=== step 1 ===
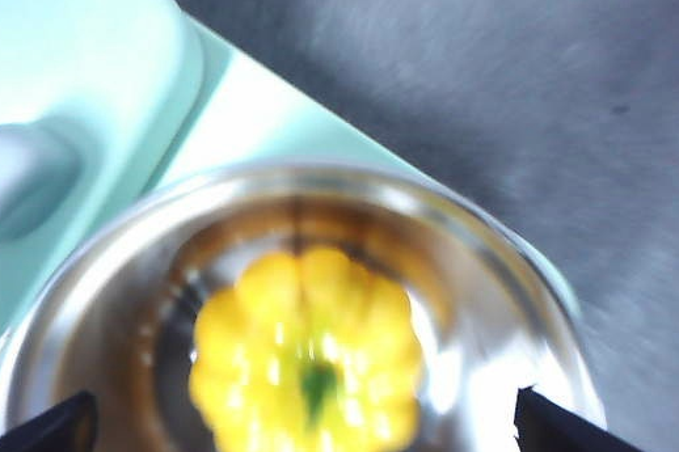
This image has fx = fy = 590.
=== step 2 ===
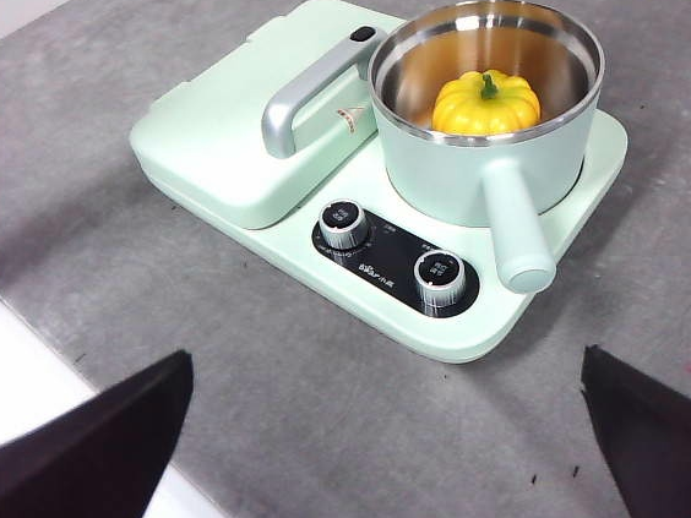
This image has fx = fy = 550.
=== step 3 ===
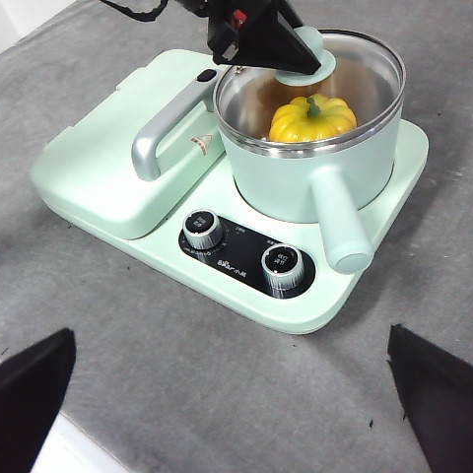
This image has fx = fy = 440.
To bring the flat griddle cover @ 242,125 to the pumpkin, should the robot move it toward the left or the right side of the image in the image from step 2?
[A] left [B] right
[B]

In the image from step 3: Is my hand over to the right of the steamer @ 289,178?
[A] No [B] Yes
[A]

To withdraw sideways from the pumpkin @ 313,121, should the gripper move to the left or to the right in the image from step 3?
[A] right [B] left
[B]

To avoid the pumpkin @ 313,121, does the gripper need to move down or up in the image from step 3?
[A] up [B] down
[B]

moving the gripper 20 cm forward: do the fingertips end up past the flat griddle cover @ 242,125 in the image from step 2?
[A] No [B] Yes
[A]

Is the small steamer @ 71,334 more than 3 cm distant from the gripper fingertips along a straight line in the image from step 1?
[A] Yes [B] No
[A]

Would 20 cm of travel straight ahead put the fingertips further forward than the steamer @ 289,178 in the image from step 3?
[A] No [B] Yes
[A]

